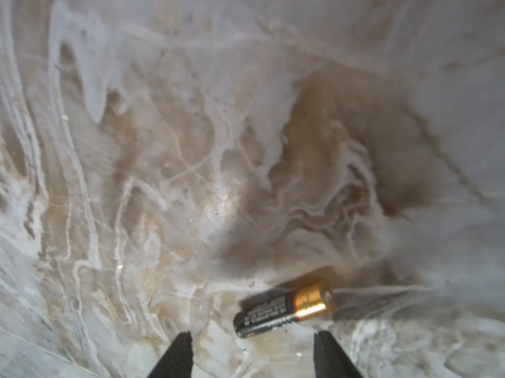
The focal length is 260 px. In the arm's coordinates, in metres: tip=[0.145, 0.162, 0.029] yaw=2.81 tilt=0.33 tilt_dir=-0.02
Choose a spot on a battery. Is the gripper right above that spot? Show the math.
Battery: at (304, 303)
Going straight down, the gripper lands at: (257, 324)
Gap right in the image ≈ 0.016 m
Gap up in the image ≈ 0.018 m
Image right, in the arm's axes = (cos(yaw), sin(yaw)) = (cos(2.81), sin(2.81)) = (-0.946, 0.326)
Image up, in the arm's axes = (-sin(yaw), cos(yaw)) = (-0.326, -0.946)
Move = gap right · image right + gap up · image up = 0.016 · (-0.946, 0.326) + 0.018 · (-0.326, -0.946) = (-0.021, -0.012) m
New position = tip + move = (0.145, 0.162) + (-0.021, -0.012) = (0.124, 0.150) m
Distance to move = √((-0.021)² + (-0.012)²) = 0.024 m
Lined up (within 0.02 m)? 0.024 ≥ 0.02, so no
